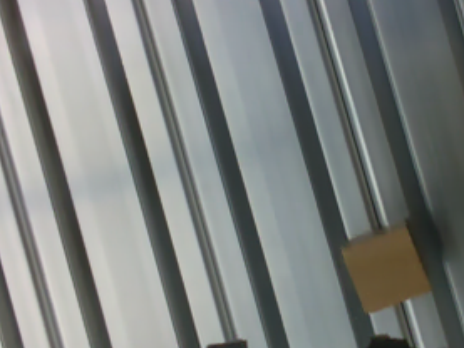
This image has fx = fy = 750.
open gripper how much for the small tan wooden block at pixel <381, 258>? No need to be exact. Write numbers in words. three centimetres
From this vantage point, how far off is the small tan wooden block at pixel <381, 258>? No need to be exact. Write numbers in words. thirty-three centimetres
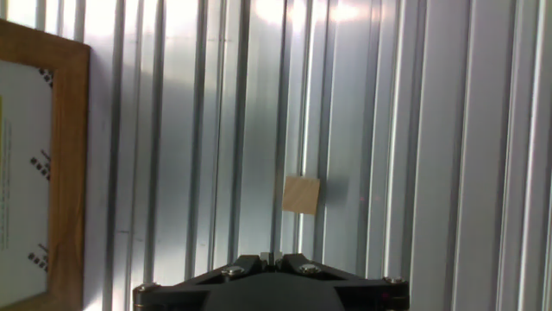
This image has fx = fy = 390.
From this vantage point, how far off is the small tan wooden block at pixel <299, 202>? No need to be exact. Write numbers in words. thirty-three centimetres
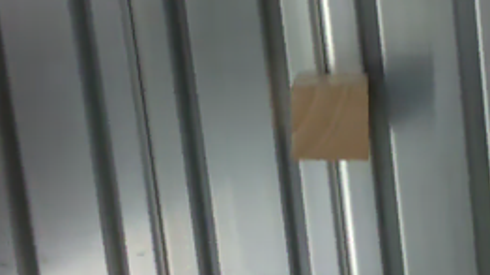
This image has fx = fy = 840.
From this vantage point, how far off is the small tan wooden block at pixel <328, 98>? No need to be exact. Write numbers in words. thirty-three centimetres
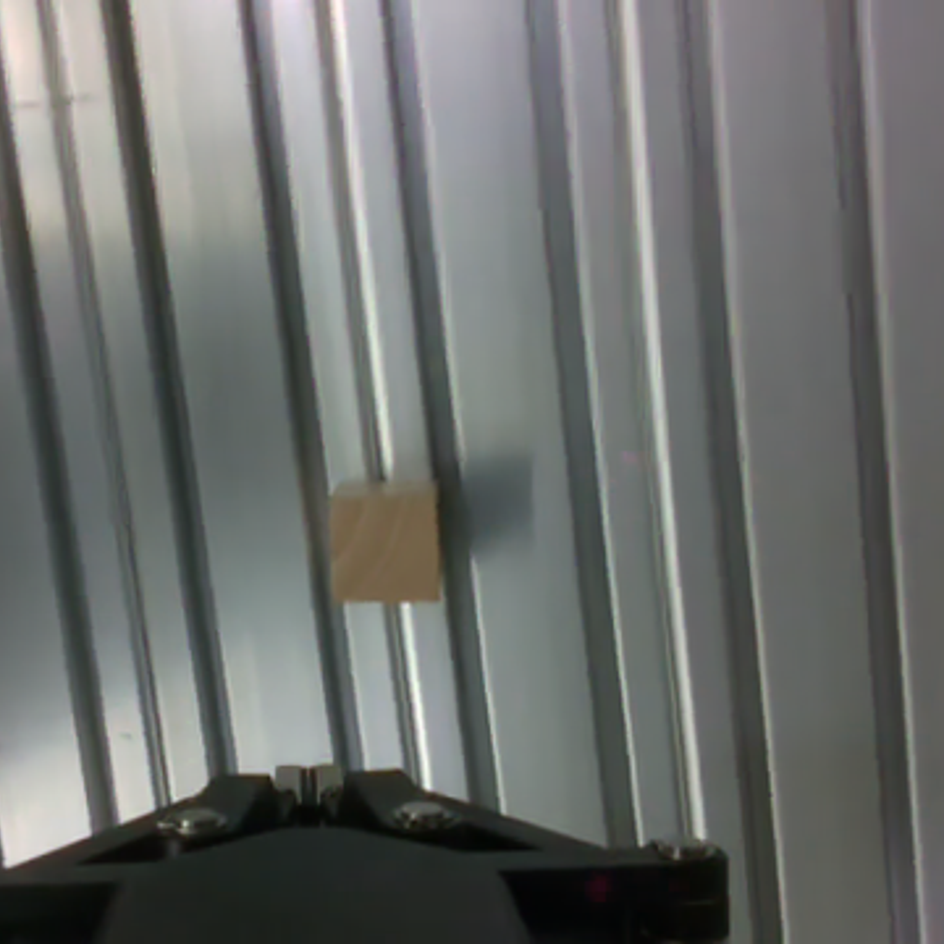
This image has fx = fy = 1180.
From this vantage point, how far off is the small tan wooden block at pixel <384, 515>? No need to be exact. Write numbers in words. thirty-three centimetres
